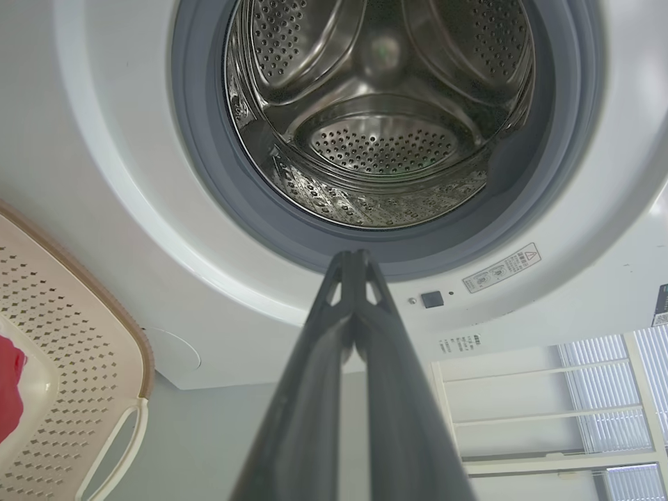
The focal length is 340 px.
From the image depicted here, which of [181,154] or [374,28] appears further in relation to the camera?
[374,28]

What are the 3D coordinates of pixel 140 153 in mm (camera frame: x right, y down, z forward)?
(-186, -93, 335)

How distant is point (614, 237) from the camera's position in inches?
11.38

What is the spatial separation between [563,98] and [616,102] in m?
0.042

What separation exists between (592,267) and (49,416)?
63.2cm

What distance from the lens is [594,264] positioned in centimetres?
30.7

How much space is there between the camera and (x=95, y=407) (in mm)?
417

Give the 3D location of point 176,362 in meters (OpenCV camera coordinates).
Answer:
(-0.237, 0.168, 0.532)

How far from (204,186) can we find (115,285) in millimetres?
196

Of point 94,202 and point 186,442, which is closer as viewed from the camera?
point 94,202

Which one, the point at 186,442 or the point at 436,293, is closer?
the point at 436,293

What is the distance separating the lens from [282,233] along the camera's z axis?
14.68 inches

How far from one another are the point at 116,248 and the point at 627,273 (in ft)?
1.751

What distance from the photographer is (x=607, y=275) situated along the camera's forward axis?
312mm

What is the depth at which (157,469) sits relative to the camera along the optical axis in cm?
55.6

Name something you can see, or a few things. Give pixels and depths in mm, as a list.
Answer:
- basket (76, 328): 421 mm
- drum (376, 124): 671 mm

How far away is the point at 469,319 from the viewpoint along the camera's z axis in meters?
0.389

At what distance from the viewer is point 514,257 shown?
1.117 feet
